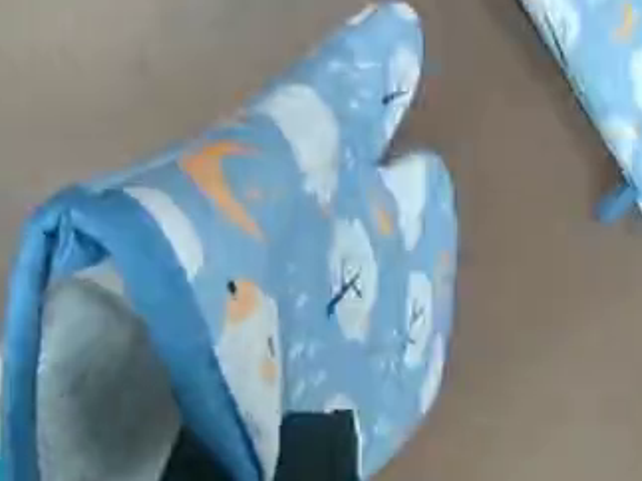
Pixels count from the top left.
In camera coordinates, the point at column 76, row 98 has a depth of 442mm.
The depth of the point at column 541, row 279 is 521mm.
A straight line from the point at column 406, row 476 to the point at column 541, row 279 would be 172mm long.
